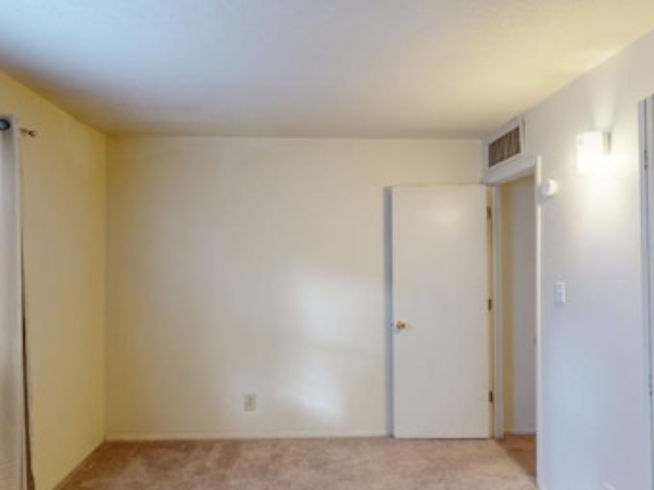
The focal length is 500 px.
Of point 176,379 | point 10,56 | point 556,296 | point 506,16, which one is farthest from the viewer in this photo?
point 176,379

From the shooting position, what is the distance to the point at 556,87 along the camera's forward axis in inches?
112

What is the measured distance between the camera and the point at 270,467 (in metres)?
3.35

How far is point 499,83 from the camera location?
2755 millimetres

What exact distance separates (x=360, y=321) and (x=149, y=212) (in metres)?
1.88

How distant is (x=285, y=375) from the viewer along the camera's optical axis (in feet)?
12.9

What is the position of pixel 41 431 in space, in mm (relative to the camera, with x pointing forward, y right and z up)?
(2910, -1672, -1093)

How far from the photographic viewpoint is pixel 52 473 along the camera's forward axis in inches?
119

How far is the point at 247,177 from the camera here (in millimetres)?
3968

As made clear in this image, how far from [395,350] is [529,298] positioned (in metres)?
1.21

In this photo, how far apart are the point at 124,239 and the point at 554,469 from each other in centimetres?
336

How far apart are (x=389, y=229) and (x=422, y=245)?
0.29 m

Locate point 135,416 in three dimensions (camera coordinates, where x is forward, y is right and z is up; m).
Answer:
(3.86, -1.48, -1.33)

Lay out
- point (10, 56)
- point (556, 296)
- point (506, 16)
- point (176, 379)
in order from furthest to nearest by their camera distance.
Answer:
point (176, 379) → point (556, 296) → point (10, 56) → point (506, 16)

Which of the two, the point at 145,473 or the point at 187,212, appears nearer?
the point at 145,473

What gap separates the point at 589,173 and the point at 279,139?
89.3 inches

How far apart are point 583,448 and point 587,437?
8 cm

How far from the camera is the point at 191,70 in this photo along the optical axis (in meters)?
2.50

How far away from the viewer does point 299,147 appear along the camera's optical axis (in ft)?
13.1

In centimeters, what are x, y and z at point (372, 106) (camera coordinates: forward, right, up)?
(314, 28, 86)

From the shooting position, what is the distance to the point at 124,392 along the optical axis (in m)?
3.86

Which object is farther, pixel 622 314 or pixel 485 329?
pixel 485 329

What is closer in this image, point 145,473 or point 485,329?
point 145,473
